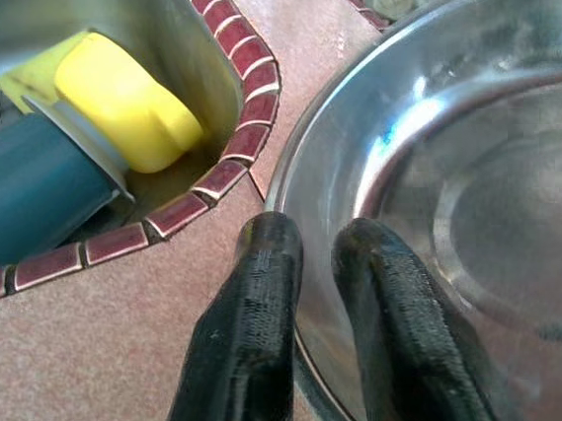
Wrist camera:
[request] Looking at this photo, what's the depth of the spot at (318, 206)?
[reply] 139 mm
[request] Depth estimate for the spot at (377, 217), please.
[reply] 147 mm
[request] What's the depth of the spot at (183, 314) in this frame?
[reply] 113 mm
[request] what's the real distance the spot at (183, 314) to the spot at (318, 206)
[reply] 57 mm
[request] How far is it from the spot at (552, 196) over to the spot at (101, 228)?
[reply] 273 mm
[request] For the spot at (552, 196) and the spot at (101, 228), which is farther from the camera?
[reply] the spot at (101, 228)
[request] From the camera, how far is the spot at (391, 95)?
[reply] 147 mm
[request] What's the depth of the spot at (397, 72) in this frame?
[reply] 144 mm
